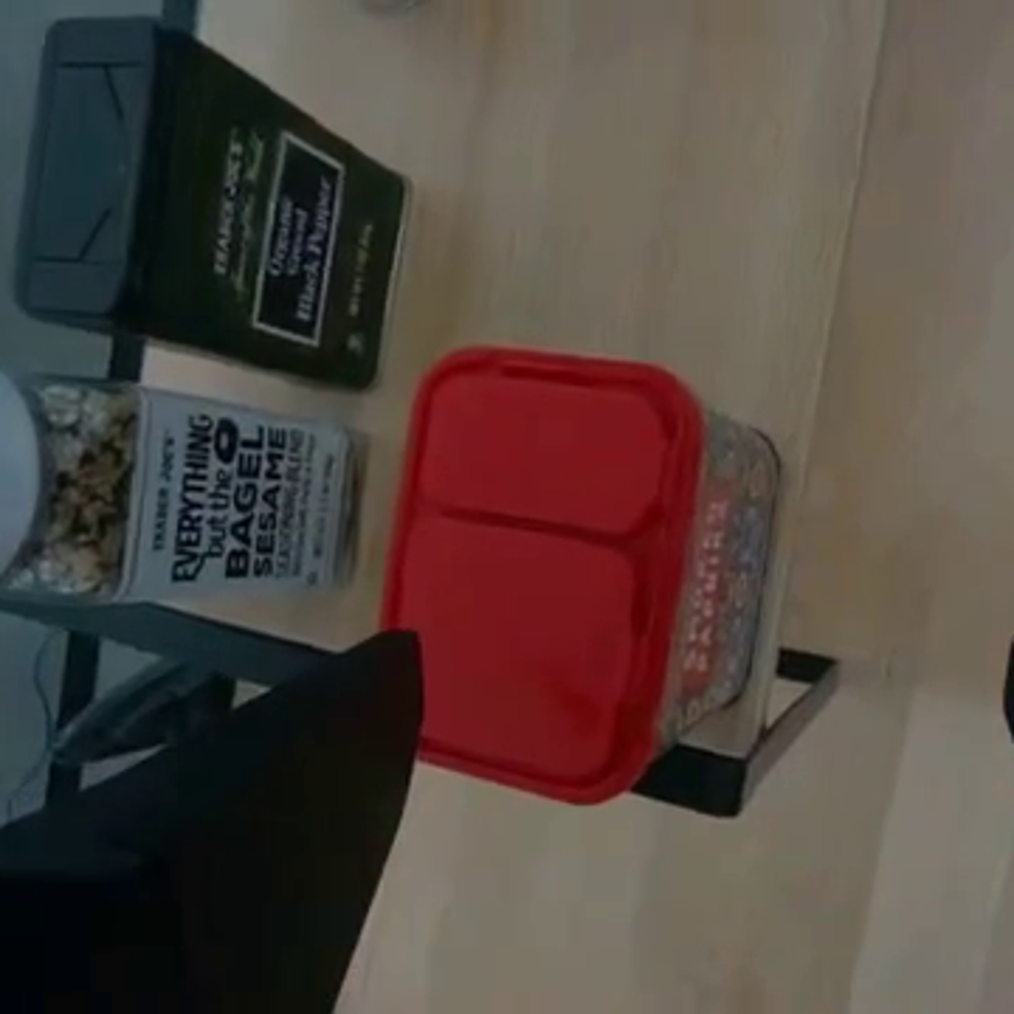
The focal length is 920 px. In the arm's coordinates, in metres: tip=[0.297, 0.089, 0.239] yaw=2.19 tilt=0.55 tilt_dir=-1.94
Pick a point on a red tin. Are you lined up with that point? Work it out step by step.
Red tin: at (561, 573)
Spot straight below the gripper: (877, 627)
Gap right in the picture ≈ -0.027 m
Gap up in the picture ≈ 0.013 m
Picture right, in the arm's axes = (cos(yaw), sin(yaw)) = (cos(2.19), sin(2.19)) = (-0.580, 0.814)
Picture up, in the arm's axes = (-sin(yaw), cos(yaw)) = (-0.814, -0.580)
Move = gap right × picture right + gap up × picture up = -0.027 × (-0.580, 0.814) + 0.013 × (-0.814, -0.580) = (0.005, -0.030) m
Target = tip + move = (0.297, 0.089) + (0.005, -0.030) = (0.302, 0.059) m
Distance to move = √(0.005² + (-0.030)²) = 0.030 m
Lined up (within 0.02 m)? 0.030 ≥ 0.02, so no
